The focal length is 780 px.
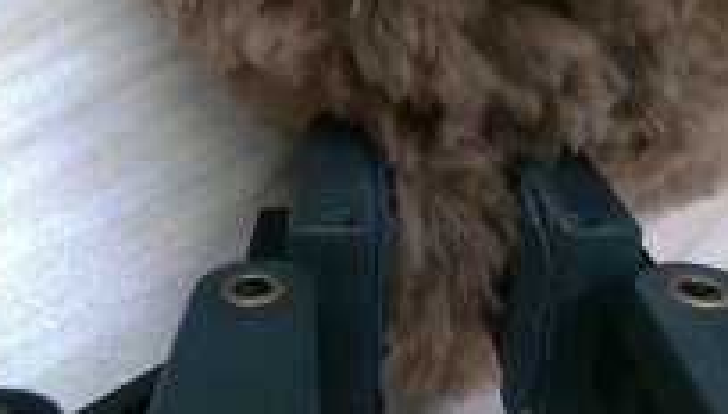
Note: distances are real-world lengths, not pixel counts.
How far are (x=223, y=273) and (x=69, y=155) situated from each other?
0.186ft

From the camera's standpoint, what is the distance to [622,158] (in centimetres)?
8.8

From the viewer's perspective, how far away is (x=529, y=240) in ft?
0.257

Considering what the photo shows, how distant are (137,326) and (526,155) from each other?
5.7 cm

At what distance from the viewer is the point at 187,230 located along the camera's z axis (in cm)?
11.4

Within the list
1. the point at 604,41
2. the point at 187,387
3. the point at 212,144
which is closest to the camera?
the point at 187,387

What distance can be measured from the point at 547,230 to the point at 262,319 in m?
0.029

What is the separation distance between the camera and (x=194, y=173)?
4.66 inches

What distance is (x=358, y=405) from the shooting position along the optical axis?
0.257 ft

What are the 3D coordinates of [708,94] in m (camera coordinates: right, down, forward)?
(0.037, -0.012, 0.083)

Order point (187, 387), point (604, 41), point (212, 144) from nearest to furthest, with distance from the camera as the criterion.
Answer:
point (187, 387), point (604, 41), point (212, 144)

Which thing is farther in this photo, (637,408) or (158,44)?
(158,44)

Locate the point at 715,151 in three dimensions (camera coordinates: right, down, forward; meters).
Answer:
(0.040, -0.006, 0.089)

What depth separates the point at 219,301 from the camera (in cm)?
6.8

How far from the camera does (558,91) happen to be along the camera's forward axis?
3.22 inches

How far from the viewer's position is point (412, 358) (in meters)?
0.089

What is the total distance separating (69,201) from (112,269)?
1.3 centimetres

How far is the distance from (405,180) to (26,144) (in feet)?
0.208

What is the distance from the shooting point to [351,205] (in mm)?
76

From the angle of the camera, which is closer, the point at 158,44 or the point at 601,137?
the point at 601,137

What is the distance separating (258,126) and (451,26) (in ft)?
0.148

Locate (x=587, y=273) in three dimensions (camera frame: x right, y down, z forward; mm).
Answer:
(21, 6, 75)

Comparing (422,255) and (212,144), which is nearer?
(422,255)
